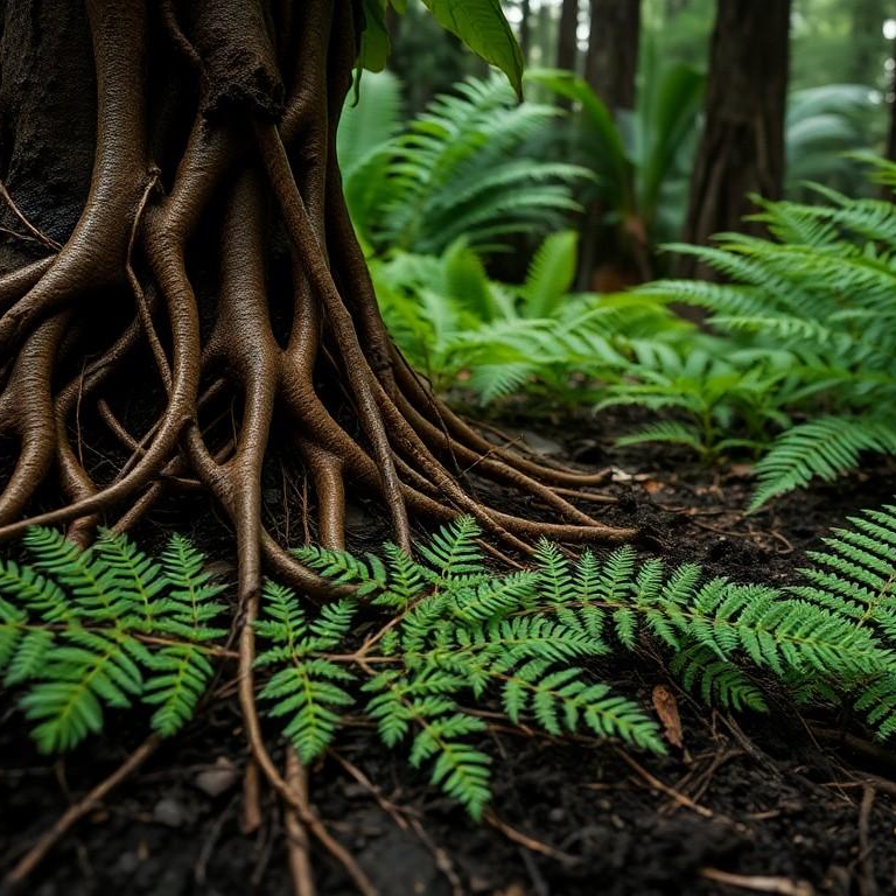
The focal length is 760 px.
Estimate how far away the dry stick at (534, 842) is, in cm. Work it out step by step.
Edge pixels: (482, 816), (569, 864)
Real size ≈ 14.0 cm
Size in the image = √((569 − 482)² + (864 − 816)²) = 99 px
Depth = focal length × real size ÷ size in the image = 760 × 14.0 ÷ 99 = 107.5 cm
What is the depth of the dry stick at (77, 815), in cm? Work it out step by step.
Edge pixels: (155, 735), (0, 895)
Real size ≈ 28.4 cm
Size in the image = √((155 − 0)² + (895 − 735)²) = 223 px
Depth = focal length × real size ÷ size in the image = 760 × 28.4 ÷ 223 = 96.8 cm
